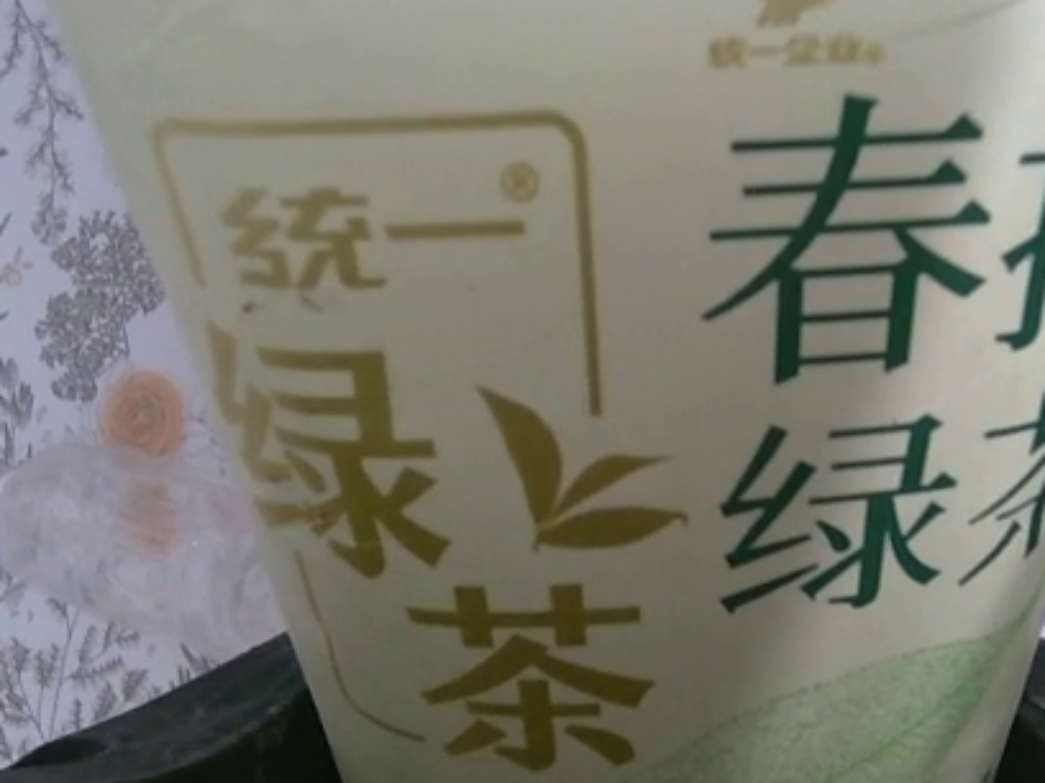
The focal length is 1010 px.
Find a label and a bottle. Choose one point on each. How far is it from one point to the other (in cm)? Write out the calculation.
Label: at (656, 234), depth ≈ 5.0 cm
Bottle: at (134, 538), depth ≈ 41.4 cm
Offset across the image ≈ 22.5 cm
Depth offset = 41.4 - 5.0 = 36.4 cm
Straight-line distance = √(offset across the image² + depth offset²) = √(22.5² + 36.4²) = 42.8 cm
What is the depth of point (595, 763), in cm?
6.6
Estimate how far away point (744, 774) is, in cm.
6.7
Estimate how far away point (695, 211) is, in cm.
4.9
